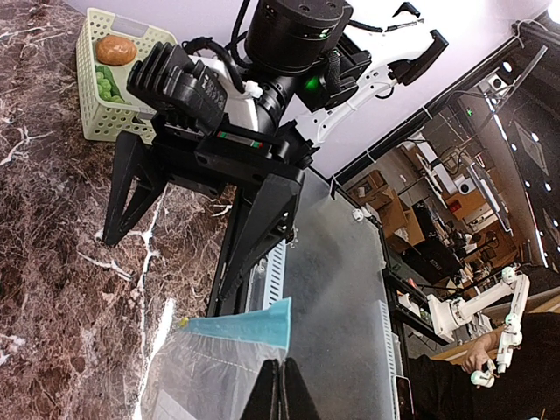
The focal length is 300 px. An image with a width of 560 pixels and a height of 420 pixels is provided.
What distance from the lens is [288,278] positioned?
522 millimetres

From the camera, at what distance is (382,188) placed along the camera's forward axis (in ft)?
10.046

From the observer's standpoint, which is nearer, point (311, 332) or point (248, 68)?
point (248, 68)

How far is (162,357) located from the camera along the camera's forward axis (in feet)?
0.962

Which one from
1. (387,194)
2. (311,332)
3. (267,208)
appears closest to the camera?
(267,208)

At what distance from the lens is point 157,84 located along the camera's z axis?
4.24 inches

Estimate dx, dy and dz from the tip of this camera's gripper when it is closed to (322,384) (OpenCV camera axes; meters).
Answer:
(0.080, 0.230, 0.340)

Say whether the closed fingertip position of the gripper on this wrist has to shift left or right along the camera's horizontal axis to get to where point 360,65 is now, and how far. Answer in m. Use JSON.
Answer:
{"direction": "right", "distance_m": 0.084}

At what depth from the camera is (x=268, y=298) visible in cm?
45.9

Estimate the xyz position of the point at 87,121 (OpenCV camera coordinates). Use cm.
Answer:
(-26.4, -12.8, 35.9)

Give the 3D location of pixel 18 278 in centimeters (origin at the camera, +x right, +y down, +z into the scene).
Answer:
(-25.8, 6.9, 22.4)

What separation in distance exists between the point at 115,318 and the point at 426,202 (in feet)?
13.824

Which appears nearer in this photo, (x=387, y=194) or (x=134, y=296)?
(x=134, y=296)

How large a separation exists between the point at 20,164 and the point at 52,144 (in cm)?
5.8

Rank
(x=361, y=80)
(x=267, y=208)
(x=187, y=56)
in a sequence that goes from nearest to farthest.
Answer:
(x=187, y=56) < (x=267, y=208) < (x=361, y=80)

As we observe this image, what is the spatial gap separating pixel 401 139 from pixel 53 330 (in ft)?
2.726

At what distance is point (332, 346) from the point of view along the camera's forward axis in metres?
0.502

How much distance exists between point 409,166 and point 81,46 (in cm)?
419.0

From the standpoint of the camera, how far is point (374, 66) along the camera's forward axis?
293mm

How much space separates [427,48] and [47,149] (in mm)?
547

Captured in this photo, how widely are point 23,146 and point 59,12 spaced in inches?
16.74

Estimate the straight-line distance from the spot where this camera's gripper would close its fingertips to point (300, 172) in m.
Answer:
0.116

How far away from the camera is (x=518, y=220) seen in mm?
3568

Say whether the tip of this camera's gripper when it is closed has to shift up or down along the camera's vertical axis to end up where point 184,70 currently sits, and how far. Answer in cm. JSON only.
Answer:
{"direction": "up", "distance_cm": 11.5}

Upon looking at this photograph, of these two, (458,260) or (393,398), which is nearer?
(393,398)

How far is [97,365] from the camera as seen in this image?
0.240m

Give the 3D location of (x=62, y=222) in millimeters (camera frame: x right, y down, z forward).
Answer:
(-246, 14, 293)
